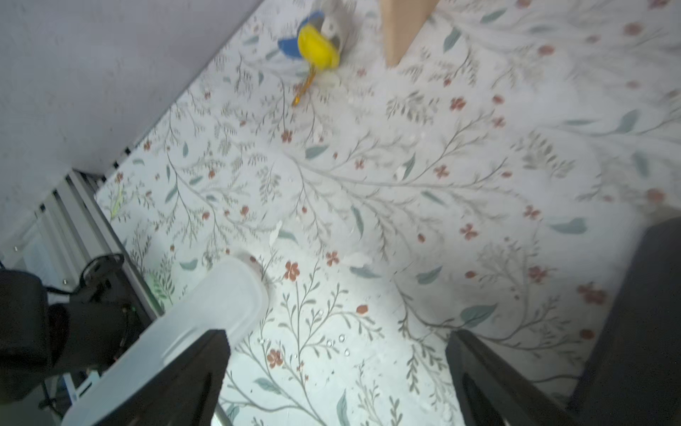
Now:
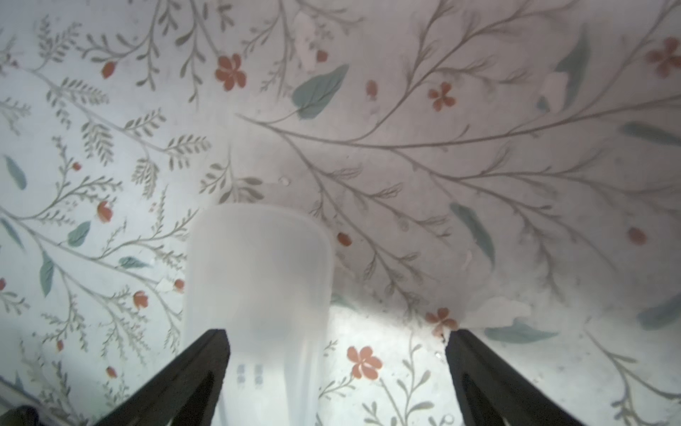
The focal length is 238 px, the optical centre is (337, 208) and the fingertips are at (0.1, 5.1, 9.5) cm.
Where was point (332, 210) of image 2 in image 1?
[304, 196]
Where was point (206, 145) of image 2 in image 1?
[265, 160]
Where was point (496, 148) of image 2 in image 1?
[374, 188]
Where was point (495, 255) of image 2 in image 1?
[363, 232]
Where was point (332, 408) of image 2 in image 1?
[268, 293]
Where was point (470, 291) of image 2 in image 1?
[349, 246]
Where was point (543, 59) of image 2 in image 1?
[398, 160]
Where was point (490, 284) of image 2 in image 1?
[358, 245]
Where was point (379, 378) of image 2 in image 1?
[296, 281]
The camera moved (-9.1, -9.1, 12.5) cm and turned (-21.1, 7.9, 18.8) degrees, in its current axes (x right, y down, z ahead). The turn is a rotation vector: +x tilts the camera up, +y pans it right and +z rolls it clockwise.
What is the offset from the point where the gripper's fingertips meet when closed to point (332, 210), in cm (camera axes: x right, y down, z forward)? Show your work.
Same point in image 1: (304, 196)
Lens distortion: small
Corrected for the turn = (304, 196) rotated by (21.1, -7.9, -18.8) degrees = (248, 121)
Shift in y = 121 - 210 = -89 px
Pixels from centre = 121 - 208 = -87 px
Depth = (focal length * move down - pixels from centre * move ahead) / shift = (238 * (-9.1) - (-87) * 12.5) / (-89) = (-2165.8 - (-1087.5)) / (-89) = -1078.3 / (-89) = 12.1 cm
Right of the camera = (x - centre x) * depth / focal length = (332 - 337) * 12.1 / 238 = -0.3 cm
Down from the camera = (y - centre y) * depth / focal length = (210 - 208) * 12.1 / 238 = 0.1 cm
Offset = (right, down, depth) - fingertips = (-0.3, 0.1, 12.1) - (0.1, 5.1, 9.5) = (-0.4, -5.0, 2.6) cm
Between the fingers? no
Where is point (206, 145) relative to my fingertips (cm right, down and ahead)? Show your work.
Same point in image 1: (265, 160)
Lens distortion: small
Corrected for the turn = (265, 160) rotated by (21.1, -7.9, -18.8) degrees = (184, 91)
Shift in y = 91 - 145 = -54 px
Pixels from centre = 91 - 208 = -117 px
Depth = (focal length * move down - pixels from centre * move ahead) / shift = (238 * (-9.1) - (-117) * 12.5) / (-54) = (-2165.8 - (-1462.5)) / (-54) = -703.3 / (-54) = 13.0 cm
Right of the camera ≈ -7.1 cm
Down from the camera ≈ -3.2 cm
Offset = (right, down, depth) - fingertips = (-7.1, -3.2, 13.0) - (0.1, 5.1, 9.5) = (-7.2, -8.3, 3.5) cm
Between the fingers? no
